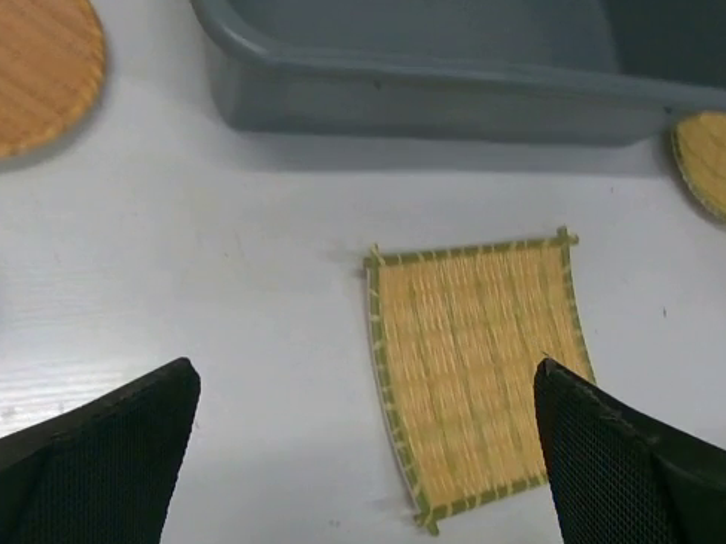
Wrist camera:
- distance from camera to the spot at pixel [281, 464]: 41 centimeters.
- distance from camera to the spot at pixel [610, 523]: 9 centimeters.
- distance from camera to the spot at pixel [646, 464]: 8 centimeters.
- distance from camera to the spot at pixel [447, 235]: 51 centimeters.
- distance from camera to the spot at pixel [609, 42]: 65 centimeters.
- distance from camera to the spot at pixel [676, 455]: 8 centimeters.
